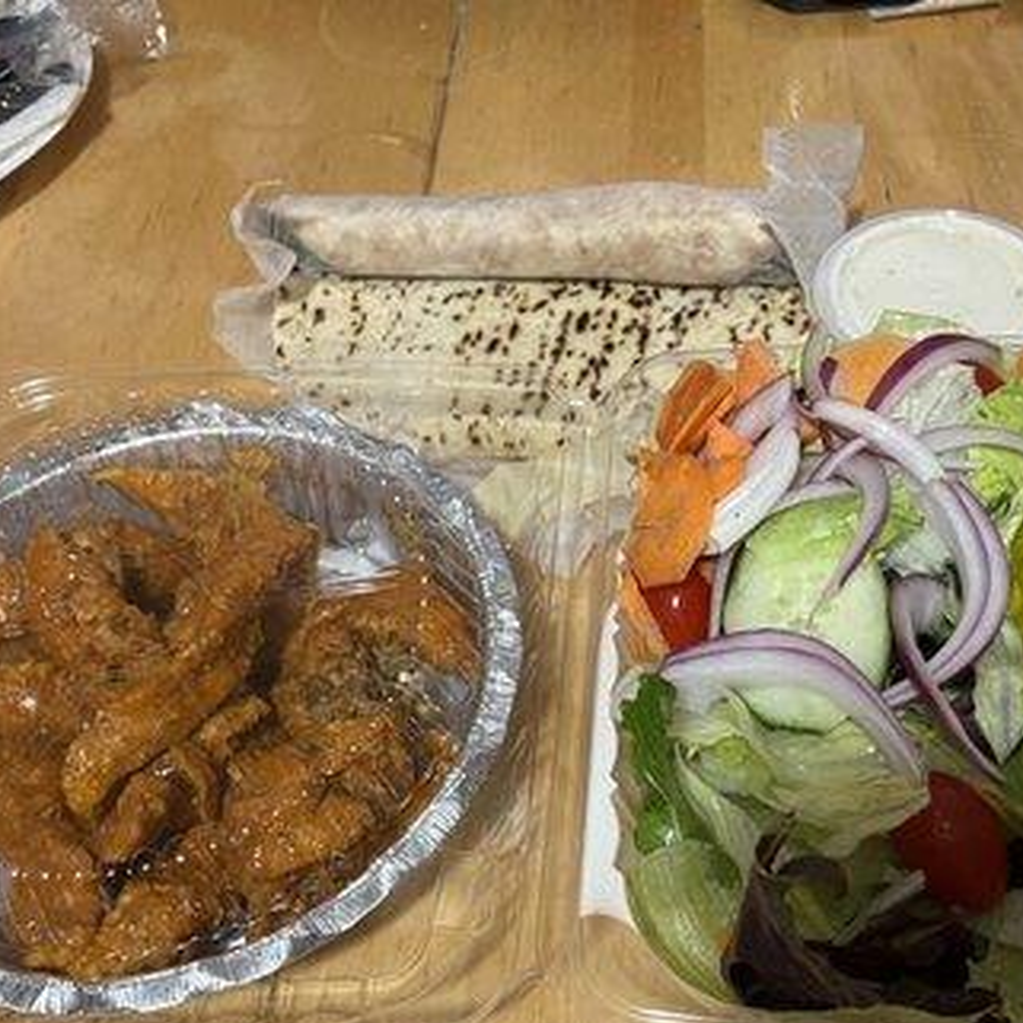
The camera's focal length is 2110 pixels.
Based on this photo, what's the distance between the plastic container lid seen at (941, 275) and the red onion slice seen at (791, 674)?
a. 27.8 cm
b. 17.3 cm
b
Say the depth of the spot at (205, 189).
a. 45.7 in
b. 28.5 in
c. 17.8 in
b
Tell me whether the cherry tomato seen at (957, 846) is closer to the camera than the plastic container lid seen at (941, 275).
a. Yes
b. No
a
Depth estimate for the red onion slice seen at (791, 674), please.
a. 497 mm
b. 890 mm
a
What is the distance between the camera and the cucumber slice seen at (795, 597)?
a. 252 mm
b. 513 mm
b
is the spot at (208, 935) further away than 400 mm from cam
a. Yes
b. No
a
